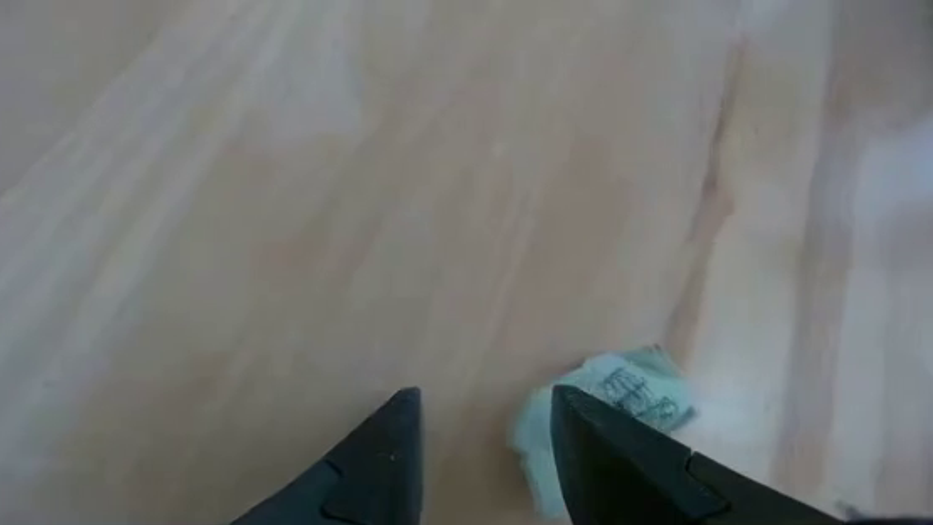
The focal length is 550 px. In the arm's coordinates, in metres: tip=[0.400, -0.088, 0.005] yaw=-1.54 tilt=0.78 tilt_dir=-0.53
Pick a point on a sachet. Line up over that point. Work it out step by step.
Sachet: at (537, 456)
Spot straight below the gripper: (470, 406)
Gap right in the picture ≈ 0.015 m
Gap up in the picture ≈ -0.009 m
Picture right, in the arm's axes = (cos(yaw), sin(yaw)) = (cos(-1.54), sin(-1.54)) = (0.031, -1.000)
Picture up, in the arm's axes = (-sin(yaw), cos(yaw)) = (1.000, 0.031)
Move = gap right · picture right + gap up · picture up = 0.015 · (0.031, -1.000) + (-0.009) · (1.000, 0.031) = (-0.009, -0.015) m
New position = tip + move = (0.400, -0.088) + (-0.009, -0.015) = (0.391, -0.103) m
Length of the move = √((-0.009)² + (-0.015)²) = 0.017 m
Lined up before the move (within 0.02 m)? 0.017 < 0.02, so yes
